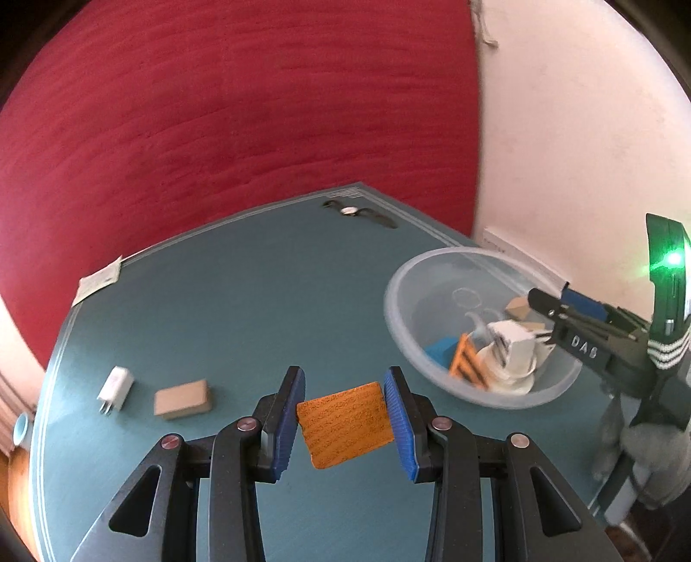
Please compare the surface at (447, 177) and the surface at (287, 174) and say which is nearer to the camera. the surface at (287, 174)
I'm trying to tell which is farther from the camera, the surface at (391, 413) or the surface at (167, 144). the surface at (167, 144)
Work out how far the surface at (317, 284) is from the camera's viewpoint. ~13.2 inches
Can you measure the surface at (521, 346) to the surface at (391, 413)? ~6.1 inches
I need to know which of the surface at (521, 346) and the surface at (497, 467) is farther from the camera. the surface at (521, 346)
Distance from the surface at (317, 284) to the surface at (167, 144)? ~18.8 inches
